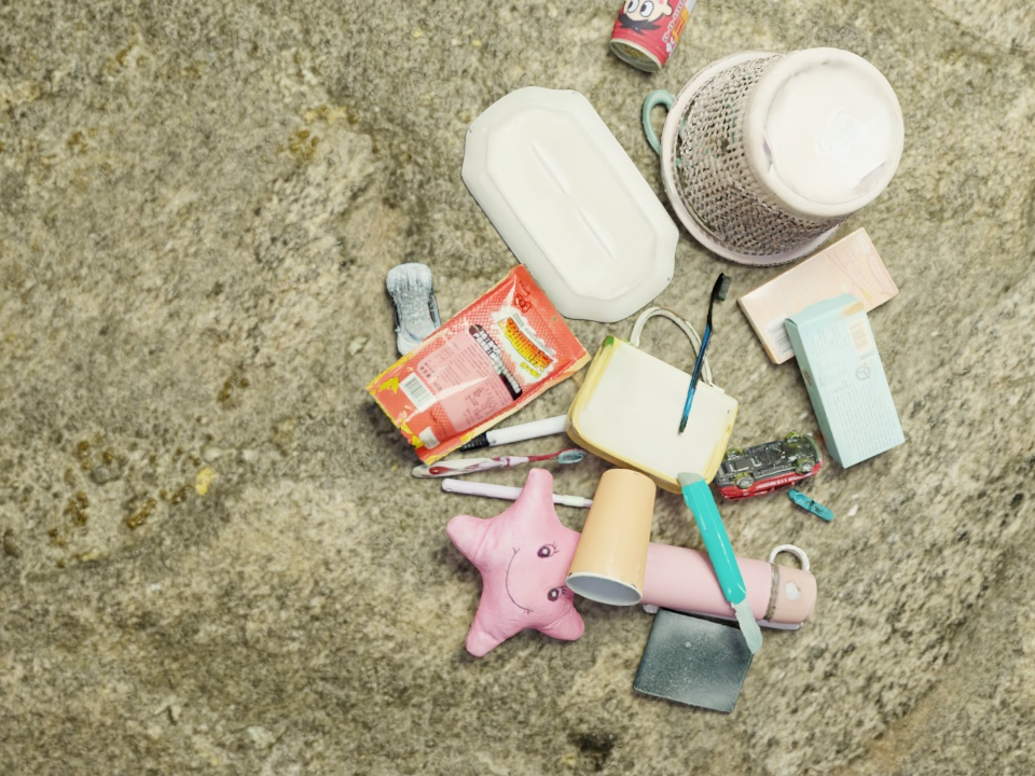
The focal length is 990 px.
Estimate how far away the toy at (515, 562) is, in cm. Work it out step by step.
Edges: (535, 467), (563, 640)
Actual size across the view ≈ 18.3 cm
Size in pixels = √((563 - 535)² + (640 - 467)²) = 175 px
Depth = focal length × actual size / size in pixels = 990 × 18.3 / 175 = 103.5 cm
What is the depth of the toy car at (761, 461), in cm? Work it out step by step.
Edges: (713, 480), (820, 451)
Actual size across the view ≈ 11.9 cm
Size in pixels = √((820 - 713)² + (480 - 451)²) = 111 px
Depth = focal length × actual size / size in pixels = 990 × 11.9 / 111 = 106.1 cm
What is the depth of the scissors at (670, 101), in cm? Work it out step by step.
Edges: (751, 52), (656, 154)
Actual size across the view ≈ 15.0 cm
Size in pixels = √((751 - 656)² + (154 - 52)²) = 139 px
Depth = focal length × actual size / size in pixels = 990 × 15.0 / 139 = 106.8 cm
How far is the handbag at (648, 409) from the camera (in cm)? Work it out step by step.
Edges: (689, 323), (620, 467)
Actual size across the view ≈ 17.0 cm
Size in pixels = √((689 - 620)² + (467 - 323)²) = 160 px
Depth = focal length × actual size / size in pixels = 990 × 17.0 / 160 = 105.2 cm
